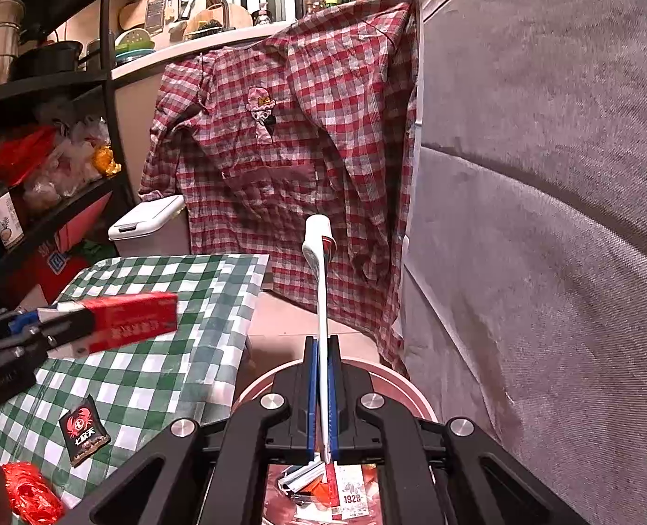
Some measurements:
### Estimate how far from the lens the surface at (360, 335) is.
0.765 meters.

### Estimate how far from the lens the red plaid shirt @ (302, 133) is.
0.601 meters.

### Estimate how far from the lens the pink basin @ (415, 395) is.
0.313 meters.

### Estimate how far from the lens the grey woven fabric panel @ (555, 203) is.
0.133 meters.

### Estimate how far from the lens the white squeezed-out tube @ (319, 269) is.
0.123 meters.

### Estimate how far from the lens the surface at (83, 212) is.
0.597 meters.

